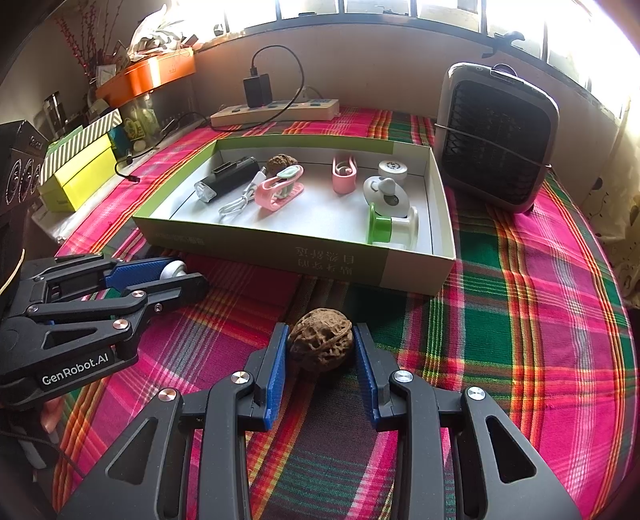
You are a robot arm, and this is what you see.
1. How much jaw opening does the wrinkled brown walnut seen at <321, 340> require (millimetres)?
27 mm wide.
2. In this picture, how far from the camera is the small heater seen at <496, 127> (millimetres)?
140 mm, roughly.
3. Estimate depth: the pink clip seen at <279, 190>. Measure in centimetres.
About 19.1 cm from the camera.
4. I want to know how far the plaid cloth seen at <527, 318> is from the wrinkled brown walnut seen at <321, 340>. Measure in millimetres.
~145 mm
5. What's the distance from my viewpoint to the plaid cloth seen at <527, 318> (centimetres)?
Close to 12.1 cm.
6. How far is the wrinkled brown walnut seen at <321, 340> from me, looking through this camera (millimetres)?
103 mm, roughly.
